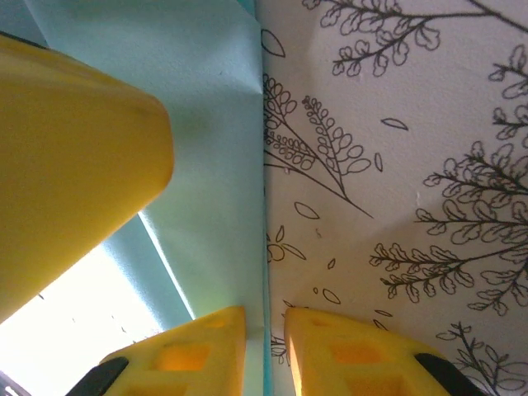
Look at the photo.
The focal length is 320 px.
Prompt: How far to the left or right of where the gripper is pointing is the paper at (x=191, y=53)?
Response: left 0.017 m

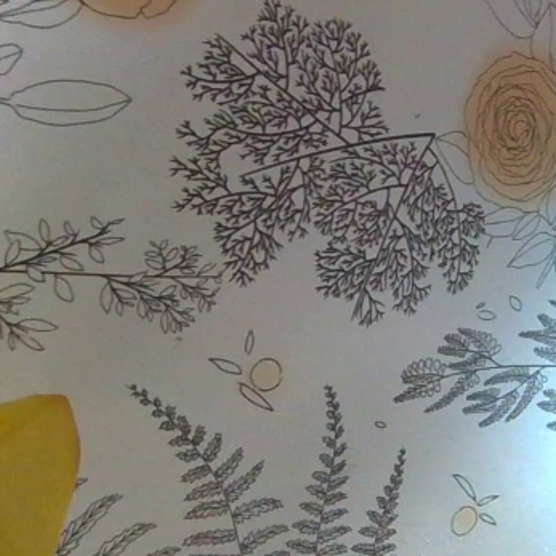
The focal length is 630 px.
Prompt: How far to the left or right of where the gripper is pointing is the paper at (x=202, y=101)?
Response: left 0.026 m

